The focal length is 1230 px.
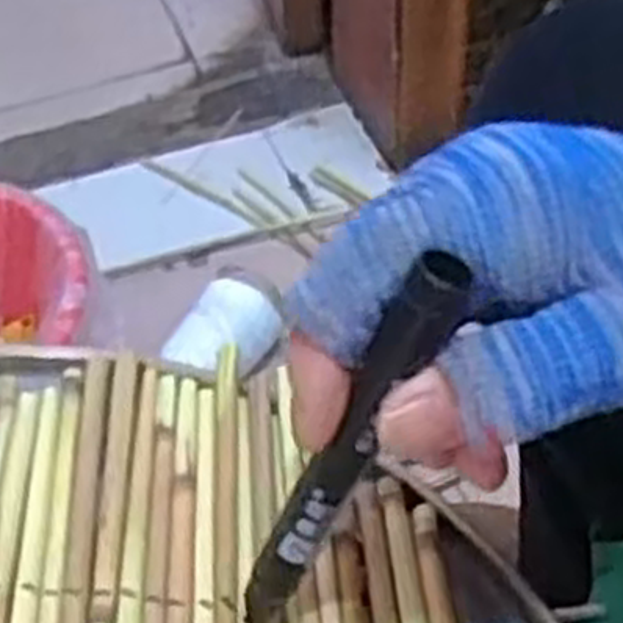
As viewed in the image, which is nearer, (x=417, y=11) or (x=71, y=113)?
(x=417, y=11)

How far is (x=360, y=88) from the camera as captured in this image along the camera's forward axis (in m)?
1.141

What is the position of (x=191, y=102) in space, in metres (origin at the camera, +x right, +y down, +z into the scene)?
(-0.119, -0.207, 1.214)

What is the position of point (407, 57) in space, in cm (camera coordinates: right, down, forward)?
(8.2, -21.8, 104.9)

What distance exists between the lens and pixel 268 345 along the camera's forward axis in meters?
0.977

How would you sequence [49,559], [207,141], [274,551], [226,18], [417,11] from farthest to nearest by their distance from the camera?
[226,18] → [207,141] → [417,11] → [49,559] → [274,551]

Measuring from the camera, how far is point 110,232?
1.102 m

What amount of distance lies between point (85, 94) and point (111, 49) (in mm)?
268

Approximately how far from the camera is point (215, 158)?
1.156 metres

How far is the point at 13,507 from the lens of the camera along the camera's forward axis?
14.13 inches

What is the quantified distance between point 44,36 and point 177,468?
1.219 meters

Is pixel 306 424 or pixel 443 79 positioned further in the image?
pixel 443 79

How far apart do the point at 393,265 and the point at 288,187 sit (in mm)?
878

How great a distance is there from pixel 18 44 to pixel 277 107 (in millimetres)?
454

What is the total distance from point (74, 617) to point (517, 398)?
146 mm

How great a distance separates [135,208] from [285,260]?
0.154 meters

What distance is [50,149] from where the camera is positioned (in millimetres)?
1175

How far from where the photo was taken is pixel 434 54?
1053 millimetres

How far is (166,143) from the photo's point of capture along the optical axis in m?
1.171

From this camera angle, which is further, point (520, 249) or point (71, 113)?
point (71, 113)

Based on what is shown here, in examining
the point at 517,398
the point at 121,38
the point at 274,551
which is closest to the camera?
the point at 517,398

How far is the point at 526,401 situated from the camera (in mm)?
262

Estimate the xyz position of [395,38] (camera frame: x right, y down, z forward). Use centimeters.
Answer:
(7.2, -23.4, 104.7)
